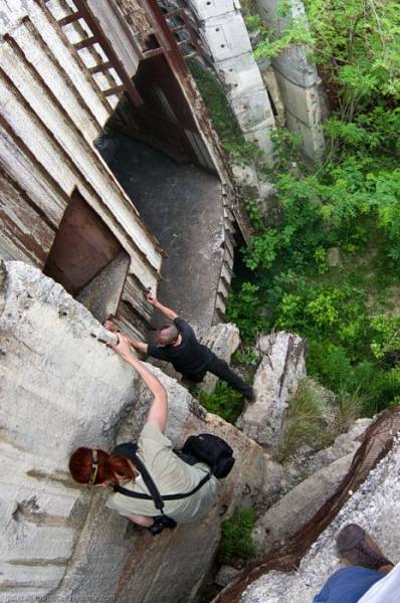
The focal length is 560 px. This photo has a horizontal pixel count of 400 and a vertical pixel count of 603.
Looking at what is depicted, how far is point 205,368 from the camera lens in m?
5.34

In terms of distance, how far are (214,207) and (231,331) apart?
1.96 m

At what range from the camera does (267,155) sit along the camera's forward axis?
836 centimetres

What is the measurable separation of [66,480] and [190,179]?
5509 mm

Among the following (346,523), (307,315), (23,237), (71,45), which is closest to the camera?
(346,523)

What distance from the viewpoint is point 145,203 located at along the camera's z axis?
26.2 ft

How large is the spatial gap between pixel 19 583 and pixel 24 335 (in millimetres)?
1344

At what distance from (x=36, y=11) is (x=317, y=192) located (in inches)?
162

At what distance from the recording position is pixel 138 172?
835cm

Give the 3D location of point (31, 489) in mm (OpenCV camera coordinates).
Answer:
(-913, 1022, 3053)

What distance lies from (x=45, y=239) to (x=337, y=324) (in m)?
4.04

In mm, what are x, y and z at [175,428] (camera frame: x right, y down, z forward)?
(-186, 961, 4258)

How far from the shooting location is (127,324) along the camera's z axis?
17.9 feet

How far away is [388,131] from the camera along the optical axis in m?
7.98

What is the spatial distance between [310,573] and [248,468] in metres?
1.61

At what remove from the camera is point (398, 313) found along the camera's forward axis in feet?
23.7

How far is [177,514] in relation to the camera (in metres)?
3.37

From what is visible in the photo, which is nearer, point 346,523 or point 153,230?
point 346,523

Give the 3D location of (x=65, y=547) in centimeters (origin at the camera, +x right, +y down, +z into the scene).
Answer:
(-79, 145, 333)

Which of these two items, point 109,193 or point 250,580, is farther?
point 109,193

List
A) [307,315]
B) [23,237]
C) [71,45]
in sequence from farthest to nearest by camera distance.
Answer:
[307,315] > [71,45] > [23,237]

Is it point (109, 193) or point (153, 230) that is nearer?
point (109, 193)

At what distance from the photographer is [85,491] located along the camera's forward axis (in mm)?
3453
